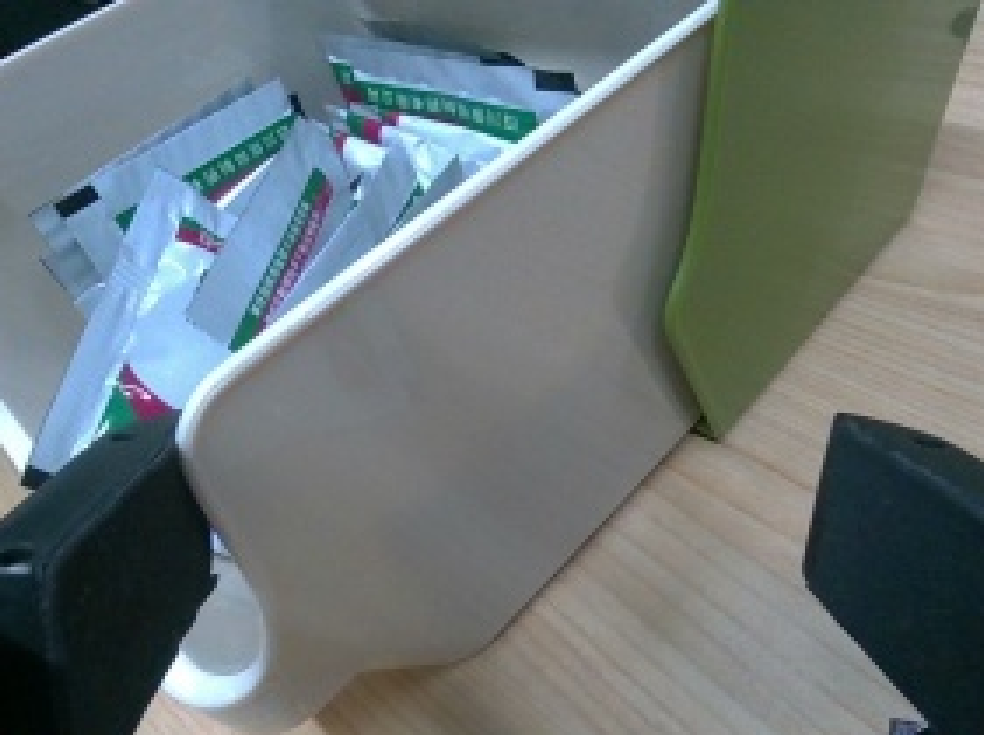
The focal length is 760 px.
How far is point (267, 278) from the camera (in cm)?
17.9
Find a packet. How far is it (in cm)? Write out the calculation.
Pixel: (302, 197)
Edge pixels: (242, 219), (309, 258)
Size in the image = √((309 - 242)² + (258 - 219)²) = 78 px
Physical size ≈ 1.8 cm
Distance = focal length × physical size / size in the image = 760 × 1.8 / 78 = 17.5 cm
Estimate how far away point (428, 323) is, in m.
0.09
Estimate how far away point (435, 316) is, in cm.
9.4
